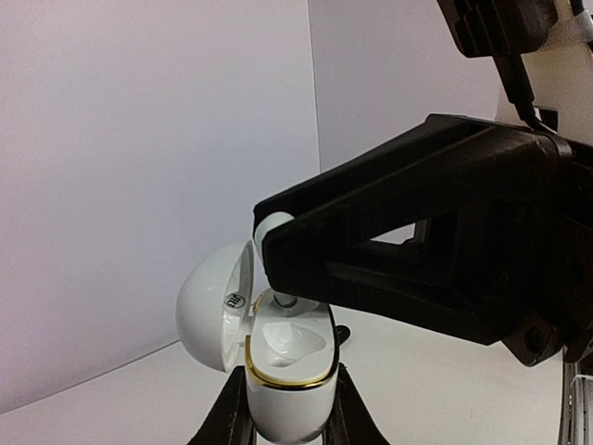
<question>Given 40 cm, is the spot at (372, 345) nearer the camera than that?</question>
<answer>no</answer>
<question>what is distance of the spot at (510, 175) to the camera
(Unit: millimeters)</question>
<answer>61</answer>
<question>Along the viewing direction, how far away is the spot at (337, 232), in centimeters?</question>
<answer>7.5</answer>
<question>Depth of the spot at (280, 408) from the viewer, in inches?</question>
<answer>2.4</answer>
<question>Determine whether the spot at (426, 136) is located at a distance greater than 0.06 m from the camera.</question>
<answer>yes</answer>
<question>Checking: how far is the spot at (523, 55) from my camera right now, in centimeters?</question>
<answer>7.2</answer>
